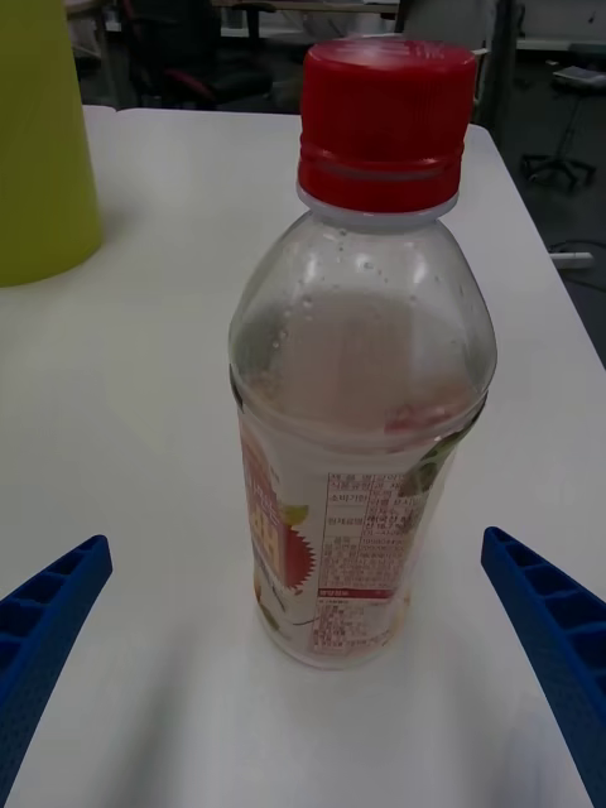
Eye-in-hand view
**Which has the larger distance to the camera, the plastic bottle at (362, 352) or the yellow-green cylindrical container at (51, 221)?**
The yellow-green cylindrical container.

